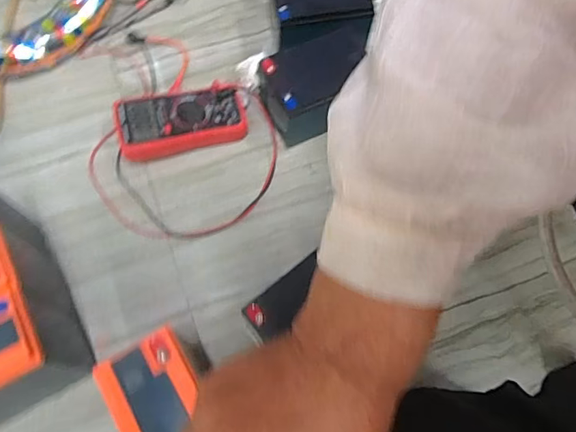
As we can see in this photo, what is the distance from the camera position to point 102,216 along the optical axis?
0.682 metres

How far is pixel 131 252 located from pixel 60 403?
210 millimetres

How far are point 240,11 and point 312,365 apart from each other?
2.539 ft

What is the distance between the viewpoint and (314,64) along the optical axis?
663 millimetres

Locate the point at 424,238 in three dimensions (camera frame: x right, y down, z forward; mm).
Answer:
(58, 9, 195)

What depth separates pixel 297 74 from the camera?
2.156 ft

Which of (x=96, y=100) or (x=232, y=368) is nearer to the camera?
(x=232, y=368)

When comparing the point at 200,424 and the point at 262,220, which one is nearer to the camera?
the point at 200,424

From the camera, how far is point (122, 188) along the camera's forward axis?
698mm

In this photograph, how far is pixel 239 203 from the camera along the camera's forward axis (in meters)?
0.695

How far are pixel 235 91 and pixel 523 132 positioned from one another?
0.571m

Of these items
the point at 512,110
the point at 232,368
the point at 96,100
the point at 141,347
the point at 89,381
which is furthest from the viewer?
the point at 96,100

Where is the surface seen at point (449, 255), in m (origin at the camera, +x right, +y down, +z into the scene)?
(0.069, 0.017, 0.198)

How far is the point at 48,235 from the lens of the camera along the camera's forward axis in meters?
0.666

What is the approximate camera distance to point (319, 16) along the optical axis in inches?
27.71

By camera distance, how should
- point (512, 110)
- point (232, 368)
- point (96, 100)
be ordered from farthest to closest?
1. point (96, 100)
2. point (232, 368)
3. point (512, 110)

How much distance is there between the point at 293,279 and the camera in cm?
56.1

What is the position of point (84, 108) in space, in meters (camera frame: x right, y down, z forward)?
(-0.337, -0.179, 0.753)

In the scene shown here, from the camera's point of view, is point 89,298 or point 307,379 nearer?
point 307,379

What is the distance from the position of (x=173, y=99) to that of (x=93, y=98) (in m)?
0.161

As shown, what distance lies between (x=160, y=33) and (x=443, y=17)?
2.387ft

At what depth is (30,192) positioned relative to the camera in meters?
0.693

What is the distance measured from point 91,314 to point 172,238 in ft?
0.486
